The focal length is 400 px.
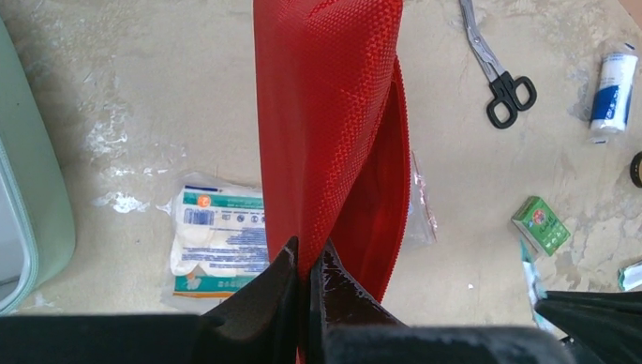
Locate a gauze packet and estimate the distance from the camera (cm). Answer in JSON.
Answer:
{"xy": [215, 238], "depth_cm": 32.3}

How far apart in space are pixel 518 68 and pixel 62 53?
40.8cm

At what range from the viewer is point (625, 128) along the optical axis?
44.9 centimetres

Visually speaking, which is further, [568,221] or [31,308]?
[568,221]

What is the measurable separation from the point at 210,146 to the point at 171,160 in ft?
0.104

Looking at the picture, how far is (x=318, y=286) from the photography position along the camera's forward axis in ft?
0.325

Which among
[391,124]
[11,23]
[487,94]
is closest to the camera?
[391,124]

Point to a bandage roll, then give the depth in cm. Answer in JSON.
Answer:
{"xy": [614, 88], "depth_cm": 41.0}

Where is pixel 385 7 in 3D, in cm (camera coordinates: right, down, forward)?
(1.3, -3.5, 8.1)

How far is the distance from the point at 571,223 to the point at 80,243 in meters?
0.478

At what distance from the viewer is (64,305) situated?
0.309 m

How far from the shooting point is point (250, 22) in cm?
33.2

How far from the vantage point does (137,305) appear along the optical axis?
1.060 ft

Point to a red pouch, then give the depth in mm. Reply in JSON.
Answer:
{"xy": [323, 107], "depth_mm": 96}

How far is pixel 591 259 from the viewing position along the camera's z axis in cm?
44.8

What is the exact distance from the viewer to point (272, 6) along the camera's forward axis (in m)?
0.126

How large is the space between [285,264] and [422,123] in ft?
0.967

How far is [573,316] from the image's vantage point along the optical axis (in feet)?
0.747

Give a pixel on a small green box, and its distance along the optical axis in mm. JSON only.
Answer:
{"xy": [541, 226], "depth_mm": 402}

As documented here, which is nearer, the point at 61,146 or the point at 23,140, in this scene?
the point at 23,140

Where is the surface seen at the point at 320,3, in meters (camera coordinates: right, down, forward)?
(0.000, -0.046, 0.103)
